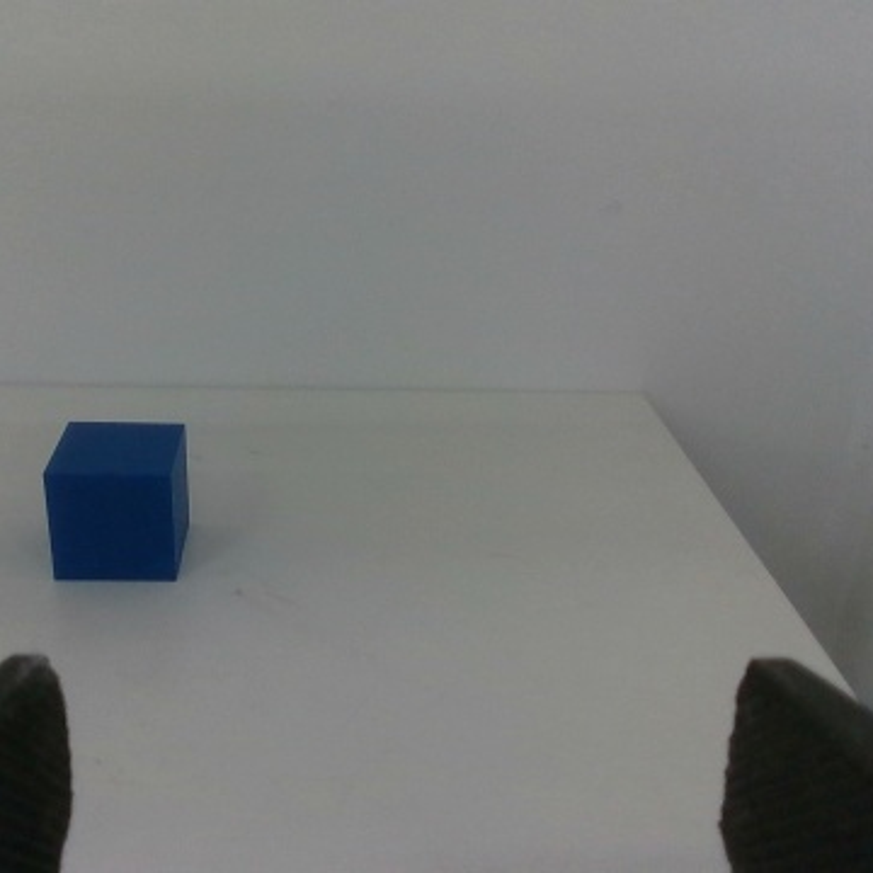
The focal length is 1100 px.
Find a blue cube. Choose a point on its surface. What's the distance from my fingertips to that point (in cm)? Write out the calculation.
Where the fingertips would meet: at (408, 726), depth ≈ 11.9 cm
Blue cube: at (117, 500), depth ≈ 44.8 cm
Ahead = object depth - fingertip depth = 44.8 - 11.9 = 32.9 cm
Right of the fingertips ≈ -10.0 cm
Down from the fingertips ≈ -0.4 cm
Distance = sqrt(ahead^2 + right^2 + down^2) = sqrt(32.9^2 + (-10.0)^2 + (-0.4)^2) = 34.4 cm
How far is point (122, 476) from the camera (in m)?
0.442
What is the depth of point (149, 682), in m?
0.407
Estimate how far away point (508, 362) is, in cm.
67.0
